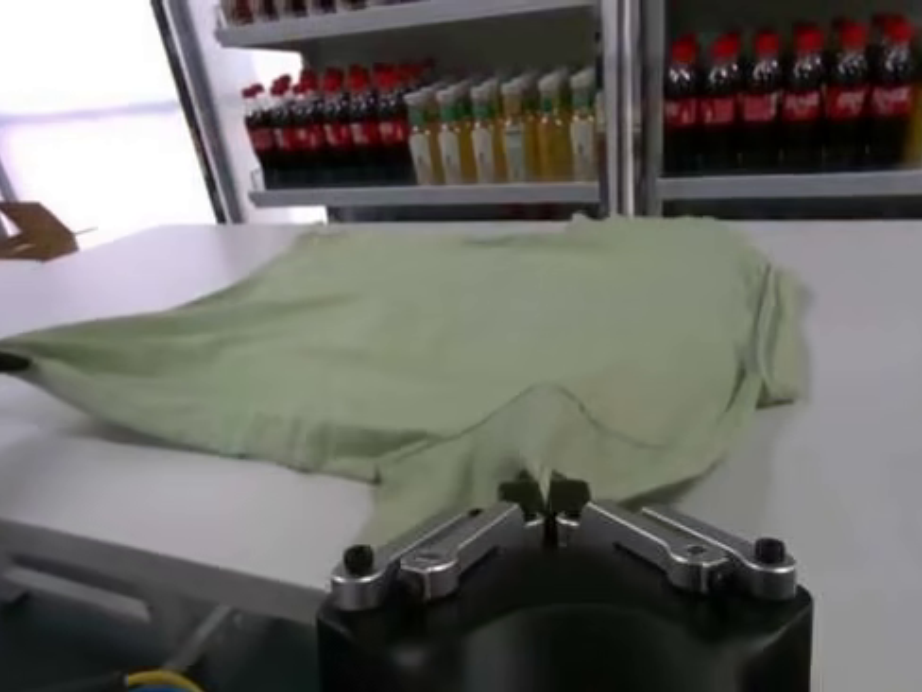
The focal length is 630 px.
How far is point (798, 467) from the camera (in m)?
0.351
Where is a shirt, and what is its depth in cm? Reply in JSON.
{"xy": [467, 329], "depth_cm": 52.6}
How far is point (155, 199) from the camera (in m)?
2.512
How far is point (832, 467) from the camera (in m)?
0.349
